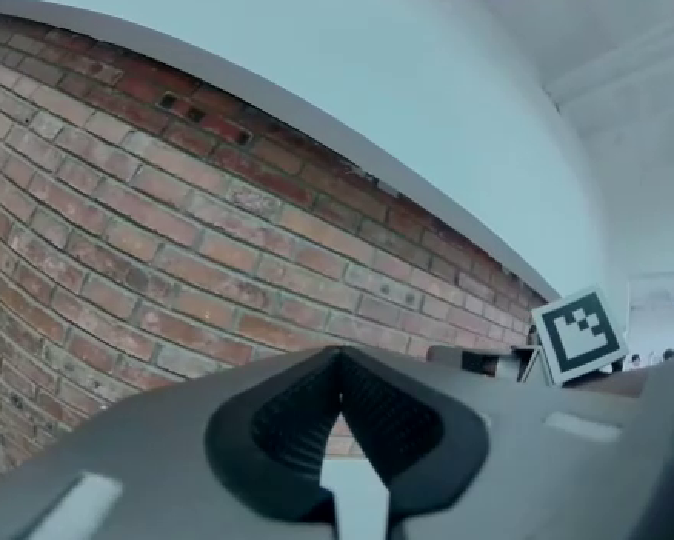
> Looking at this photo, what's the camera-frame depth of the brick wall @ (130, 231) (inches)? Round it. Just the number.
14
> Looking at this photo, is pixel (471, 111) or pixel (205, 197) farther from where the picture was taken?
pixel (471, 111)
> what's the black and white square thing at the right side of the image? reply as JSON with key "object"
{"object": "fiducial marker"}
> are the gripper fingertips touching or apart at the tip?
touching at the tip
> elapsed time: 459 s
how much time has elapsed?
459 s have elapsed.
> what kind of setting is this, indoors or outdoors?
indoors
